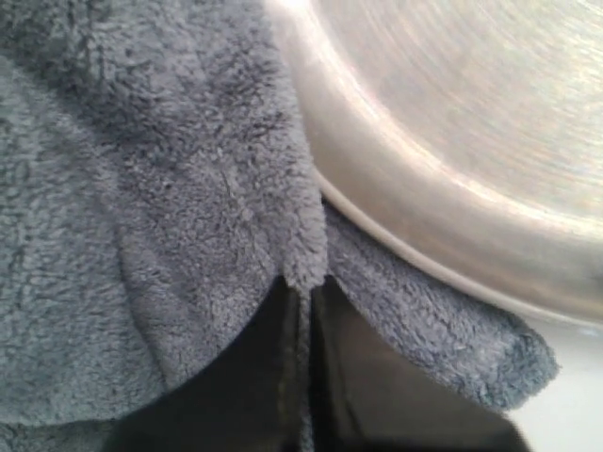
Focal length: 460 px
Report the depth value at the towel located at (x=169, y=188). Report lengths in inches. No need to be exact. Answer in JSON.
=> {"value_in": 4}
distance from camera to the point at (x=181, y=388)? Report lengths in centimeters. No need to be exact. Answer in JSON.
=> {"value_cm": 7}
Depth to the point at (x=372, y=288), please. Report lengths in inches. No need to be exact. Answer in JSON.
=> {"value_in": 5}
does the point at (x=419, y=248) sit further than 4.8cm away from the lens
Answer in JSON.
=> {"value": true}
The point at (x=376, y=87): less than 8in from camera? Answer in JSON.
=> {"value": true}
